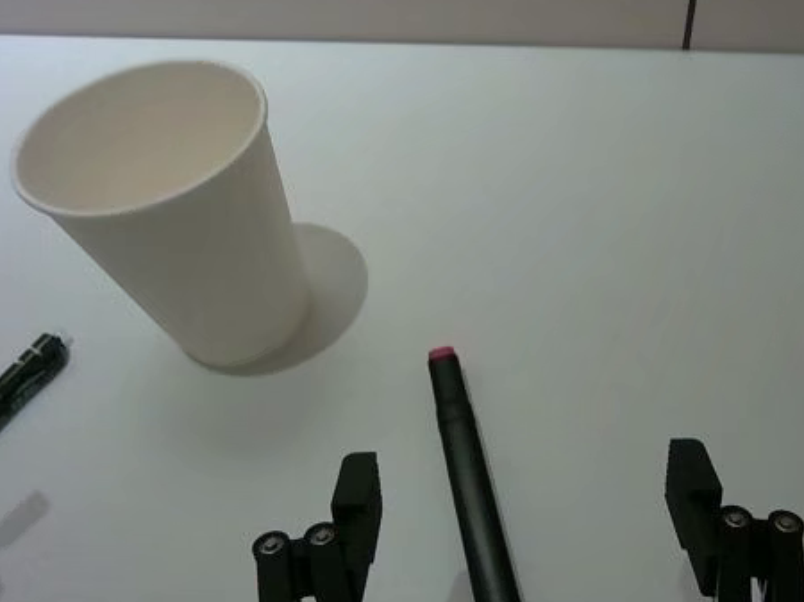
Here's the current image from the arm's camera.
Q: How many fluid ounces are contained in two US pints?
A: Two US pints contain 32 US fluid ounces.
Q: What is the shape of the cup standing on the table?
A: The cup is a tapered cylinder that is wider at its rim than at its base.
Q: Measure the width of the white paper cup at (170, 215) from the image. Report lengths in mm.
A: Approximately 83 mm
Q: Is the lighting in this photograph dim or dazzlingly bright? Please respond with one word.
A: Dim
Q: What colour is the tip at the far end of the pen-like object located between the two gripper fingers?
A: The tip is pinkish red.
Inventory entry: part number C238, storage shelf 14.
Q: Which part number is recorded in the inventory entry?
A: Part number C238
